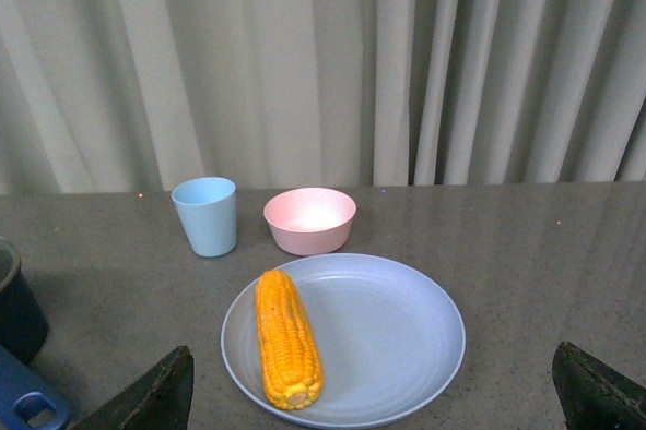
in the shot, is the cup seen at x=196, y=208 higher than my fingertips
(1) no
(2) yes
2
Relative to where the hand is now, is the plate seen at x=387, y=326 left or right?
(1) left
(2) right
2
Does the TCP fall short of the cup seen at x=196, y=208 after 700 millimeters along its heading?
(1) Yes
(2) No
2
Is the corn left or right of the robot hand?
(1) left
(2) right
1
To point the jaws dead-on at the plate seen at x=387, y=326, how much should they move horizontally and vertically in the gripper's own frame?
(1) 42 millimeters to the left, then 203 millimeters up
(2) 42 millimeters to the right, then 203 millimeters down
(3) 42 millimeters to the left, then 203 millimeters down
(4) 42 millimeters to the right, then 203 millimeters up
2
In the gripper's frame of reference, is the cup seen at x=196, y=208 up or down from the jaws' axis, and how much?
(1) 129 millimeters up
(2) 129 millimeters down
2
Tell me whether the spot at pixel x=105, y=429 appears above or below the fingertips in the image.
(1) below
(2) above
1
